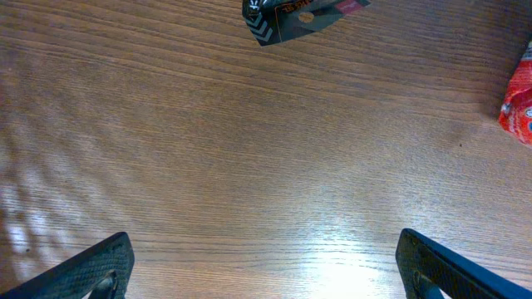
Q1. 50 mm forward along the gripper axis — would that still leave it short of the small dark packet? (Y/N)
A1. Y

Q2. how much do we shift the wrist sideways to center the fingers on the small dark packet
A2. 10 mm to the right

